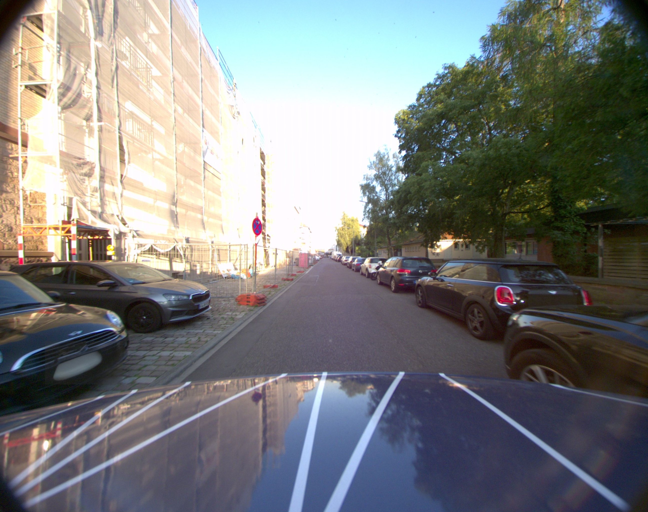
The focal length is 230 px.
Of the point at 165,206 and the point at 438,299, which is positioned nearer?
the point at 438,299

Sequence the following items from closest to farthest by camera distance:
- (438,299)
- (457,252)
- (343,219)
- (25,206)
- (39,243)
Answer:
(438,299), (25,206), (39,243), (457,252), (343,219)

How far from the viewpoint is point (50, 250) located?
24.2 ft

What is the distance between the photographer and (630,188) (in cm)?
489

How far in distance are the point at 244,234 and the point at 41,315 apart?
2234 cm

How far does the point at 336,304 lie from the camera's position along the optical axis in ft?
25.4

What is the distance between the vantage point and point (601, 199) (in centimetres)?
792

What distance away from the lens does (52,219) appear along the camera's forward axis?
739 cm

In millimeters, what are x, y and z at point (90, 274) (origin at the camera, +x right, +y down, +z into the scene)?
(-4808, 325, 4661)

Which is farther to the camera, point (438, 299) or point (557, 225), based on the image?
point (557, 225)

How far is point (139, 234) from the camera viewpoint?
29.0 feet

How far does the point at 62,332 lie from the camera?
2663mm

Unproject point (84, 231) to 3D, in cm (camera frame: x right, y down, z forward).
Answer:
(-708, -78, 669)

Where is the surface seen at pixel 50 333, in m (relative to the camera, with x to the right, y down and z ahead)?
(-3.10, 0.84, 2.57)

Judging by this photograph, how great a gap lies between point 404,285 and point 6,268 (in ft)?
39.6

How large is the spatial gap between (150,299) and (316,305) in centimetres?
459

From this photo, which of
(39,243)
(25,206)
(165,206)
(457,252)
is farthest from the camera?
(457,252)

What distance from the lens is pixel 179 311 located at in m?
4.75

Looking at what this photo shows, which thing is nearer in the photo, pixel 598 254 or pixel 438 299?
pixel 438 299

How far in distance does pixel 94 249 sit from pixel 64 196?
5012 millimetres

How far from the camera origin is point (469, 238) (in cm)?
1458

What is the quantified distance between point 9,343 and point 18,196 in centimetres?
732

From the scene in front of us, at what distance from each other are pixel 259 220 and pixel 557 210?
77.1 ft
